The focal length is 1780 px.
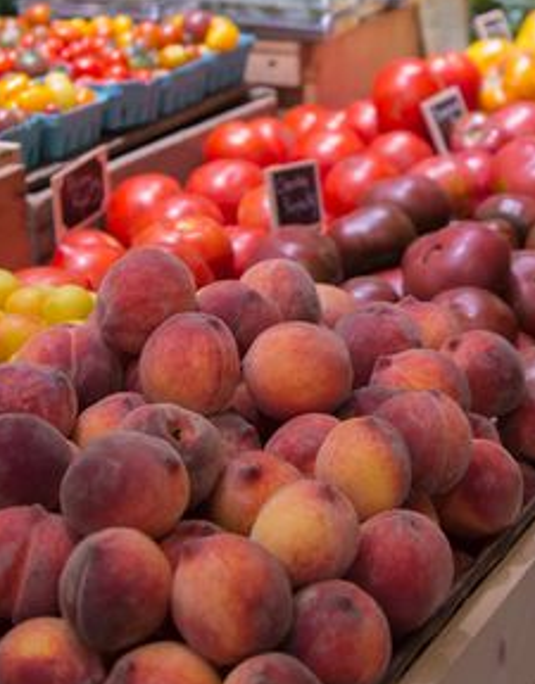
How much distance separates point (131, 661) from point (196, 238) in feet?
3.12

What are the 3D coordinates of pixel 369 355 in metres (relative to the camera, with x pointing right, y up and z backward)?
(0.09, -0.01, -1.50)

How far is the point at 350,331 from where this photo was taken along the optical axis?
4.96ft

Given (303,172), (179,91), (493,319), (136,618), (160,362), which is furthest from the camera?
(179,91)

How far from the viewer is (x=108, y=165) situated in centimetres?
252

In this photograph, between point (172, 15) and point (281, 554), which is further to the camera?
point (172, 15)

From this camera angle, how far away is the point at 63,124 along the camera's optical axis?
2.53m

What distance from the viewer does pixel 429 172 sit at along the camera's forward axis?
2.23 m

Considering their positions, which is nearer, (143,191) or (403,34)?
(143,191)

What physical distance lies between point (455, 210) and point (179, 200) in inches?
14.0

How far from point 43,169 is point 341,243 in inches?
25.5

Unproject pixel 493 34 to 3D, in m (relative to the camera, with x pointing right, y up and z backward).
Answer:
(0.43, 0.59, -3.37)

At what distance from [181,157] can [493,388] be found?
130 centimetres

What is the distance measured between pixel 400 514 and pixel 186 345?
22 centimetres

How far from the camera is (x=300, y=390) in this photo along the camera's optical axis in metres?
1.38

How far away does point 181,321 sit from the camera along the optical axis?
1386mm

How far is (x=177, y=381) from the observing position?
136cm

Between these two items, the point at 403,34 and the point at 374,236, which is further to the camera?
the point at 403,34

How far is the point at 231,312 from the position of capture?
1467mm

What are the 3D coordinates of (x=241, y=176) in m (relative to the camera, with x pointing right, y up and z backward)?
(-0.03, 0.22, -2.40)

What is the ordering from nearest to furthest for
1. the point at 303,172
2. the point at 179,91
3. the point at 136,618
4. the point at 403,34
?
the point at 136,618
the point at 303,172
the point at 179,91
the point at 403,34

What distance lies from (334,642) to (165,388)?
27 cm

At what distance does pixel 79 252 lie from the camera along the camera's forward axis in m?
2.17
